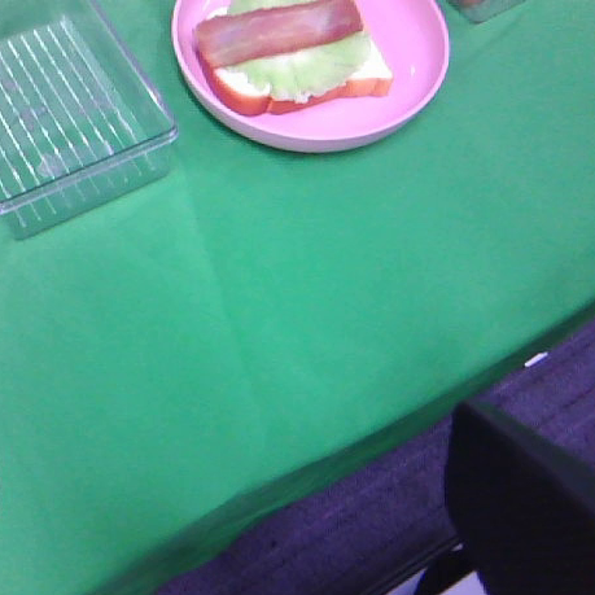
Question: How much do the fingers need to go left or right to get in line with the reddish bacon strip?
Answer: 1.5 centimeters right, roughly.

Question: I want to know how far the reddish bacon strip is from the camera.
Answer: Around 48.2 centimeters.

